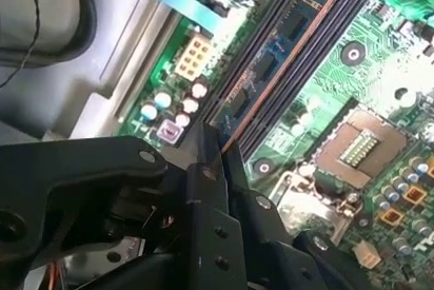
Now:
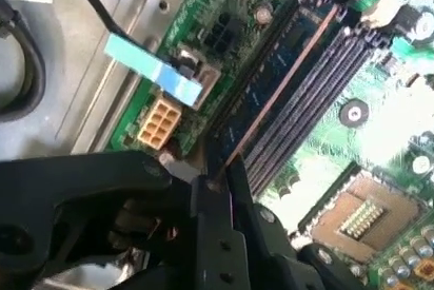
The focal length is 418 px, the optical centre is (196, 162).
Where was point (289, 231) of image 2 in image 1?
[297, 162]
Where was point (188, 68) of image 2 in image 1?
[221, 8]
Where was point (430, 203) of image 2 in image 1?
[416, 135]
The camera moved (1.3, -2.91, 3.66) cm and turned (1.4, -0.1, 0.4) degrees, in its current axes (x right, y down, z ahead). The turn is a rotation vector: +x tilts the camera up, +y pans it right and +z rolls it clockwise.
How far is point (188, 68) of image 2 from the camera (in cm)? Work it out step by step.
Match in image 1: (221, 8)
Lens distortion: small
Without the rotation = (221, 8) rotated by (-1.4, 0.1, -0.4) degrees = (220, 19)
Shift in y = 19 - 68 = -49 px
Pixels from centre = 19 - 162 = -143 px
Depth = (focal length · move down - pixels from centre · move ahead) / shift = (418 · (-2.91) - (-143) · 3.66) / (-49) = (-1216.38 - (-523.38)) / (-49) = -693 / (-49) = 14.1 cm
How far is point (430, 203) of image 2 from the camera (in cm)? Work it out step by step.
Match in image 1: (416, 135)
Lens distortion: small
Without the rotation = (416, 135) rotated by (-1.4, 0.1, -0.4) degrees = (416, 144)
Shift in y = 144 - 203 = -59 px
Pixels from centre = 144 - 162 = -18 px
Depth = (focal length · move down - pixels from centre · move ahead) / shift = (418 · (-2.91) - (-18) · 3.66) / (-59) = (-1216.38 - (-65.88)) / (-59) = -1150.5 / (-59) = 19.5 cm
